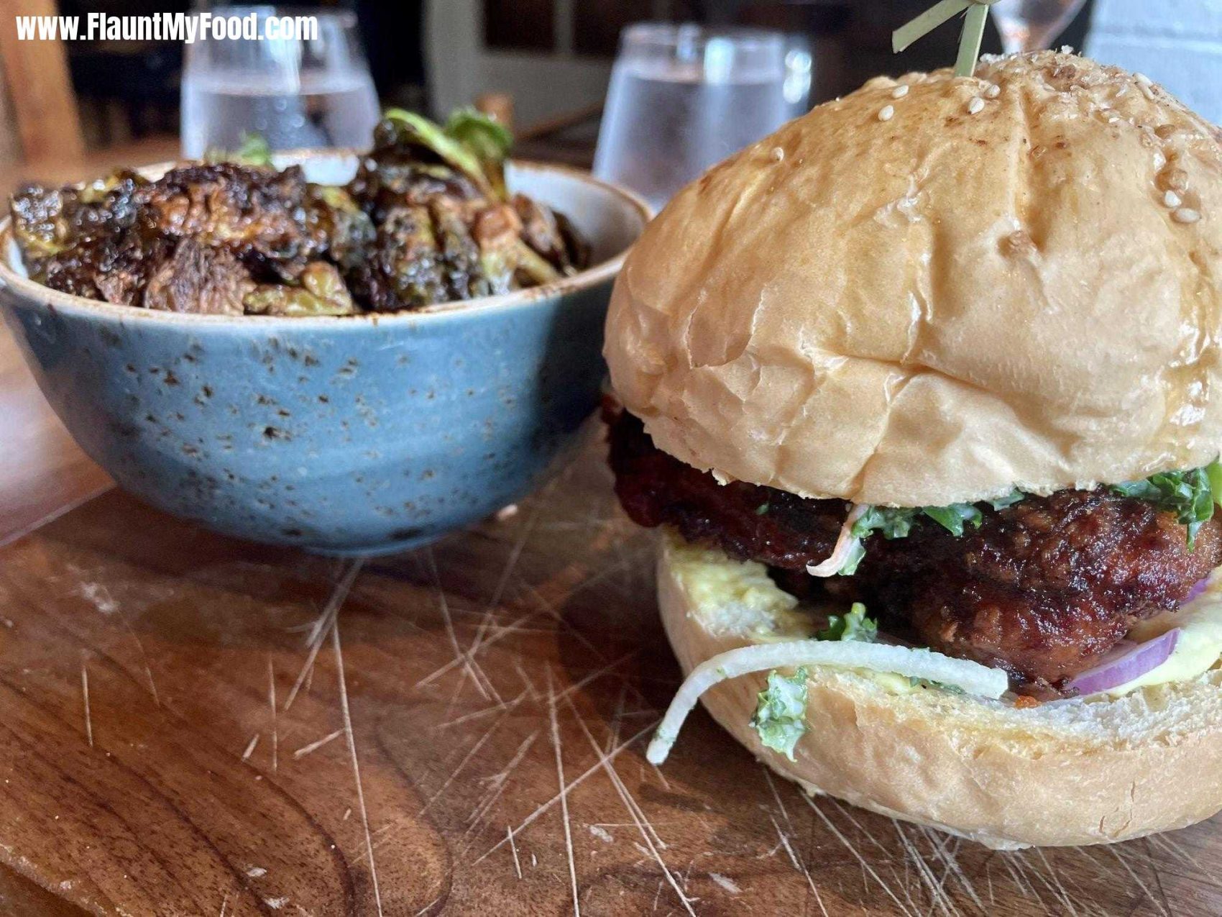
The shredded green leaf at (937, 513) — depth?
~22.7 cm

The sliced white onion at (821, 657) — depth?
~23.2 cm

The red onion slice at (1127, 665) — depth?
~23.7 cm

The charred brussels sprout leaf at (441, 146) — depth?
~30.6 cm

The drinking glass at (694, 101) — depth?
~45.5 cm

